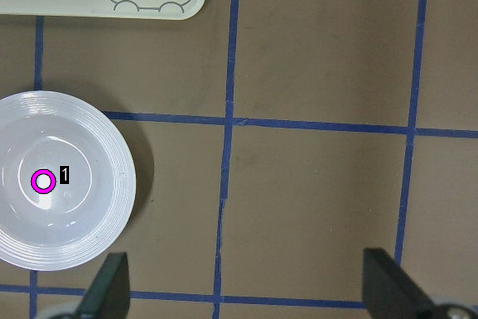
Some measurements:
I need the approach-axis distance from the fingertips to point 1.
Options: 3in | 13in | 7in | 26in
13in
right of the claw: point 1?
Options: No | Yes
No
